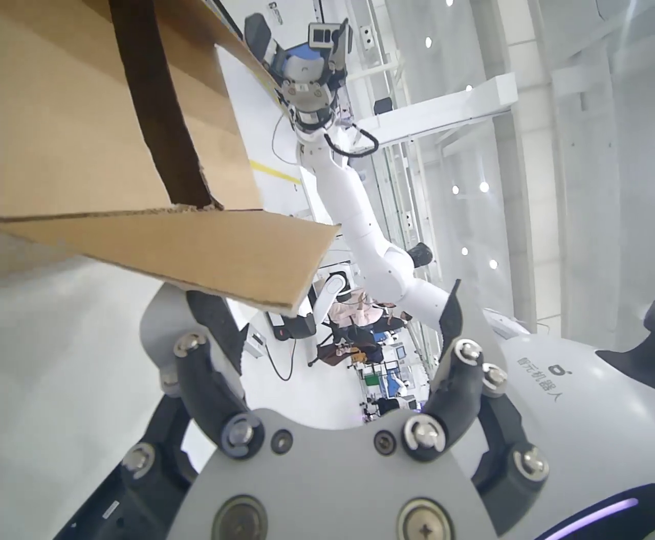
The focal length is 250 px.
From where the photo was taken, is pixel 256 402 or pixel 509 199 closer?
pixel 256 402

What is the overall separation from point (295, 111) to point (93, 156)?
0.325 meters

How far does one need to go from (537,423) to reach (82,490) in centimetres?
47.5

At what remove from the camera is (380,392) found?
5.809 metres

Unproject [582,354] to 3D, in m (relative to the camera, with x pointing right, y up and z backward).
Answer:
(0.340, -0.115, -0.309)

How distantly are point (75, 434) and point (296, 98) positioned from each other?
47.4 centimetres

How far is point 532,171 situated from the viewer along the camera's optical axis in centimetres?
598.6

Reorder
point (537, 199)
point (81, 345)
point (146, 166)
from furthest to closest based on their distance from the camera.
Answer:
point (537, 199) > point (81, 345) > point (146, 166)

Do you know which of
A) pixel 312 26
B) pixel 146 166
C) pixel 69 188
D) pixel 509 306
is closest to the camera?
pixel 69 188

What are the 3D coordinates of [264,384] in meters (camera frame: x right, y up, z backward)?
(-0.503, -0.839, -1.768)

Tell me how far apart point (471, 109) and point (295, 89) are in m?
7.877

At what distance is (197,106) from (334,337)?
2765 millimetres

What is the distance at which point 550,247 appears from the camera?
623.3 cm

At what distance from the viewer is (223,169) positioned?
27.9cm

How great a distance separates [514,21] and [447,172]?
12.049 ft

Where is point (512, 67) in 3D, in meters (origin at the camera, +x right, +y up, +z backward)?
(3.972, 4.525, -4.996)

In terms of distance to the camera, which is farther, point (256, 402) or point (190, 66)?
point (256, 402)

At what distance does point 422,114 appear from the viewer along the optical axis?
6.408 m

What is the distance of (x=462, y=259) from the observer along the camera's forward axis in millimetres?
7814

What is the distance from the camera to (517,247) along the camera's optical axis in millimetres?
7030

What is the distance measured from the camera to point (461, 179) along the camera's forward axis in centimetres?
728.2

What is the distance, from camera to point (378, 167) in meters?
7.910

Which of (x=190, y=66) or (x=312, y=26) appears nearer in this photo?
(x=190, y=66)
